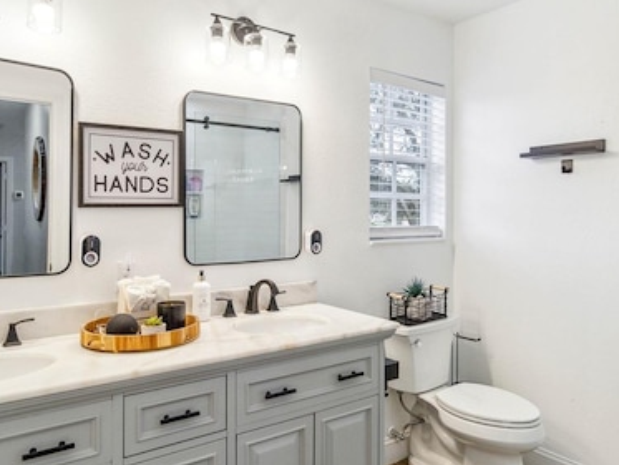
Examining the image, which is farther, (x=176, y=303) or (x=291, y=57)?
(x=291, y=57)

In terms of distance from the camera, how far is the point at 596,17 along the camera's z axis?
233 centimetres

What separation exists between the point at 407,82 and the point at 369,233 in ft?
2.96

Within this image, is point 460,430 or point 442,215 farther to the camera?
point 442,215

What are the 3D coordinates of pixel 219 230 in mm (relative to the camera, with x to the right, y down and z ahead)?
(-389, -11, 2124)

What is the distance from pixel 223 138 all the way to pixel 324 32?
80 centimetres

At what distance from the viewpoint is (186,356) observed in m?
1.50

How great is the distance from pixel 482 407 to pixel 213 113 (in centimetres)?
180

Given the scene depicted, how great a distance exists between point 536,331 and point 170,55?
89.0 inches

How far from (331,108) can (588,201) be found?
1.35 meters

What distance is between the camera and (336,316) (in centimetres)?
210

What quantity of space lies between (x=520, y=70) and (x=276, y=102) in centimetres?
139

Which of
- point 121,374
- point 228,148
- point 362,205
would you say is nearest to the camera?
point 121,374

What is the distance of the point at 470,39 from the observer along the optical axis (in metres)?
2.90

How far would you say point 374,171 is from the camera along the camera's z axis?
106 inches

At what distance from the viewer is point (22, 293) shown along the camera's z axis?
1703 millimetres

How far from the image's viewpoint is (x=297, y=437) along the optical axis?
1.71 meters

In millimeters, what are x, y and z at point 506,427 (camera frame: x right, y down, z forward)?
(864, 852, 2113)

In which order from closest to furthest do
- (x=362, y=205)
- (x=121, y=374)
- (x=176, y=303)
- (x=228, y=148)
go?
(x=121, y=374) < (x=176, y=303) < (x=228, y=148) < (x=362, y=205)

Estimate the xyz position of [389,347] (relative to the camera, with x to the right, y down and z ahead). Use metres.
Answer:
(0.42, 0.60, 2.53)

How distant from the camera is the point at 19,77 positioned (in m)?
1.69

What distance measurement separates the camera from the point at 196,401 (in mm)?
1489

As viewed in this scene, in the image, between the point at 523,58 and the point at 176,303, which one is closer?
the point at 176,303
